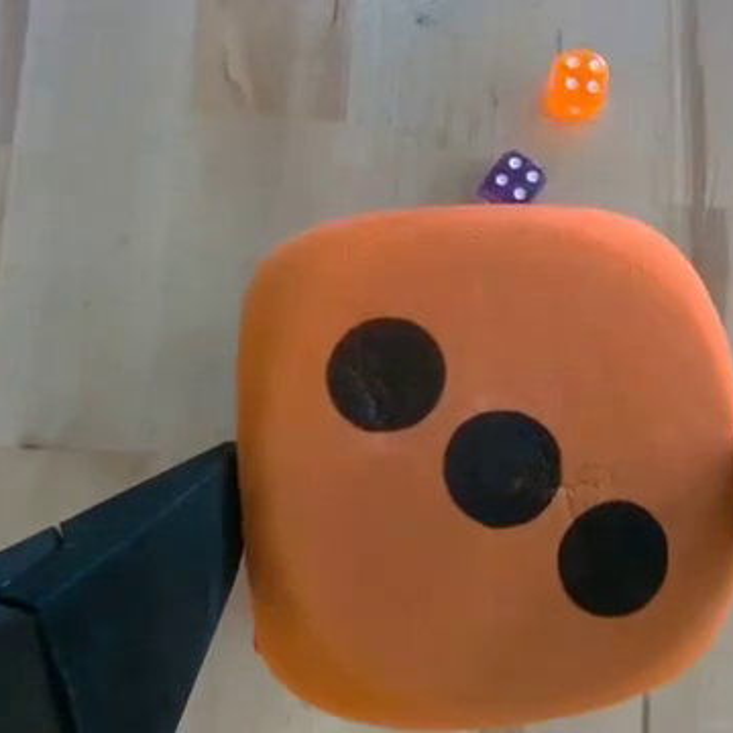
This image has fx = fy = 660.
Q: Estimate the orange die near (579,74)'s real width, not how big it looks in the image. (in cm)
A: 1.6 cm
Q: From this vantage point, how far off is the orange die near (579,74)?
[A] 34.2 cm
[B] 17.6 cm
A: B
